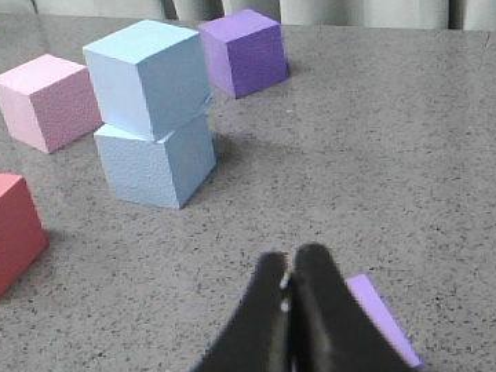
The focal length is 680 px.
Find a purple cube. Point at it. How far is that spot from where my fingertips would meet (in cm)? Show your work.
Where the fingertips would meet: at (305, 301), depth ≈ 11.7 cm
Purple cube: at (244, 51), depth ≈ 63.2 cm
Ahead = object depth − fingertip depth = 63.2 − 11.7 = 51.5 cm
Right of the fingertips ≈ -4.3 cm
Down from the fingertips ≈ -9.1 cm
Total distance = √(ahead² + right² + down²) = √(51.5² + (-4.3)² + (-9.1)²) = 52.5 cm
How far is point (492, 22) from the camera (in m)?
0.723
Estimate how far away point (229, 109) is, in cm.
63.0
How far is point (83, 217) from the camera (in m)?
0.508
